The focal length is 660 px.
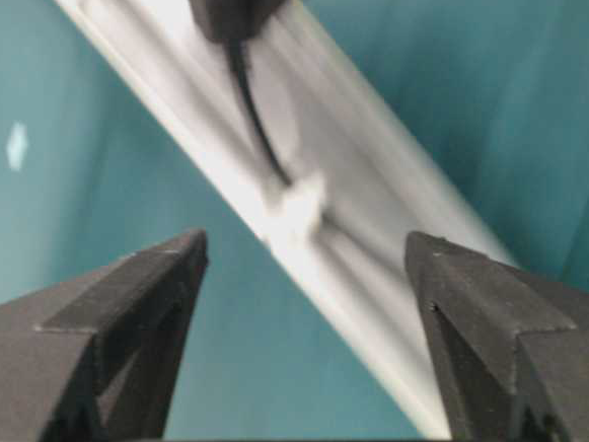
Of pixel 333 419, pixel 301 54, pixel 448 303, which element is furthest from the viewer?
pixel 333 419

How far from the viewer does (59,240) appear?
262 mm

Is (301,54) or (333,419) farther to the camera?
(333,419)

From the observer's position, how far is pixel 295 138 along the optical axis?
0.794 feet

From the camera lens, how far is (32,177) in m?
0.259

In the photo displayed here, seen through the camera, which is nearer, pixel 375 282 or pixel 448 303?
pixel 448 303

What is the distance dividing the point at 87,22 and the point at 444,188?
0.482ft

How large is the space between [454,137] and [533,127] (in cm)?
3.2

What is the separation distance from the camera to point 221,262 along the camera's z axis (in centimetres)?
26.4

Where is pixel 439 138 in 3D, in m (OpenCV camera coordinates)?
(0.057, -0.033, 0.260)

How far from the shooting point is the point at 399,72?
0.258 metres

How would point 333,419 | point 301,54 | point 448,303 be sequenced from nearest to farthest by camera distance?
point 448,303, point 301,54, point 333,419

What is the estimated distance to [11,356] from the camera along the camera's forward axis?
81 millimetres

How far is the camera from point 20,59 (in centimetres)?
25.6

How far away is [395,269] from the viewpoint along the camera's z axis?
24.9cm

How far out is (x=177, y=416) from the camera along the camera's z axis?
0.884 ft

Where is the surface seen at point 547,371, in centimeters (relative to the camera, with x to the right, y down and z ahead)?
(3.0, 1.8, 7.9)

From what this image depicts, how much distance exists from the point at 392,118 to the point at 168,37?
3.55 inches

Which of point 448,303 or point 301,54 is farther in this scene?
point 301,54

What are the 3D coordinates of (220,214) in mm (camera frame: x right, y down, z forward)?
(-29, -3, 262)

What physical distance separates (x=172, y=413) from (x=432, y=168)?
5.69 inches

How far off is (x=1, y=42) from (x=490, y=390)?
0.741ft
